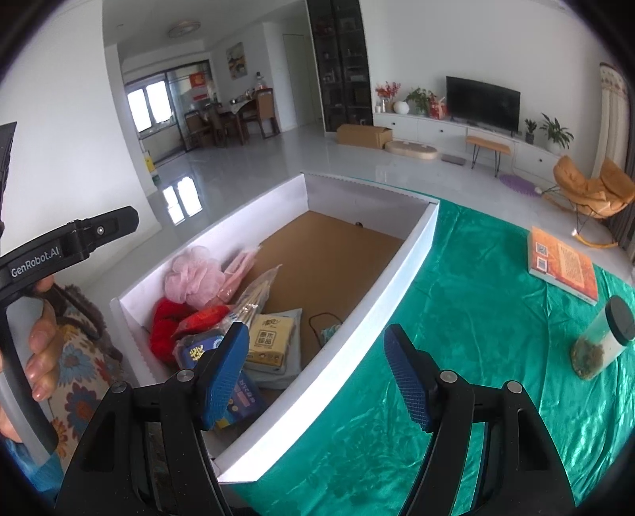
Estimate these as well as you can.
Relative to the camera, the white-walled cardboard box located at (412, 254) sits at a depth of 0.304 meters.
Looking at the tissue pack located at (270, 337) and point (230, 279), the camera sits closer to the tissue pack located at (270, 337).
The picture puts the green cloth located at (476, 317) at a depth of 0.306 meters.
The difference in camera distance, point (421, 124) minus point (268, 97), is -1.094 meters.
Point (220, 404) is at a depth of 0.072 meters.
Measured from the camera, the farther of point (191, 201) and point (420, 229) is point (191, 201).
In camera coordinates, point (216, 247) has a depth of 0.427 meters.
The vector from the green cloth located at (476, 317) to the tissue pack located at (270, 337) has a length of 0.300 meters.
